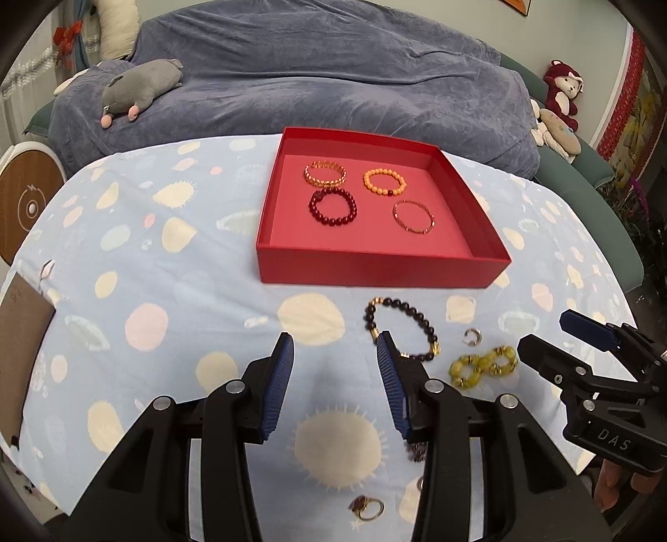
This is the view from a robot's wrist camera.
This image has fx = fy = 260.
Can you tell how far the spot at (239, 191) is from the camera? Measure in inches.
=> 11.6
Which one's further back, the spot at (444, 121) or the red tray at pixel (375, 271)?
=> spot at (444, 121)
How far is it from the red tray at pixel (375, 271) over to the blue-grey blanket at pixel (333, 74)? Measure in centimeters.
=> 110.1
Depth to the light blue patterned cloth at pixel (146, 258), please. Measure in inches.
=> 8.4
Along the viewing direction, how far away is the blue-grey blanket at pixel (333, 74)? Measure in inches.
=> 35.1
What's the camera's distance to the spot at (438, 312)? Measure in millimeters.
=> 224
